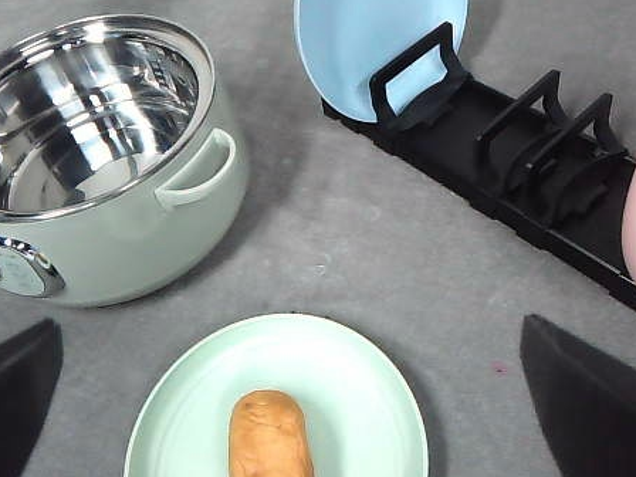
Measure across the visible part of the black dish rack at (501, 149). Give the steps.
Actual size ≈ 12.7 cm
Edges: (525, 239), (611, 104)
Size in the image = √((611 − 525)² + (239 − 104)²) = 160 px
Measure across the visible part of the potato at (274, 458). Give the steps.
Actual size ≈ 5.1 cm
Edges: (228, 462), (310, 456)
Size in the image = √((310 − 228)² + (462 − 456)²) = 82 px
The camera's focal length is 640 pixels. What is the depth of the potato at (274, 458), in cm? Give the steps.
Depth = focal length × actual size / size in the image = 640 × 5.1 / 82 = 39.8 cm
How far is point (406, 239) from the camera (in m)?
0.543
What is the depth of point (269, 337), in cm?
48.6
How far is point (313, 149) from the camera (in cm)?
62.9
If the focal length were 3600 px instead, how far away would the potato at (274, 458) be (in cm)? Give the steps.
Depth = focal length × actual size / size in the image = 3600 × 5.1 / 82 = 223.9 cm
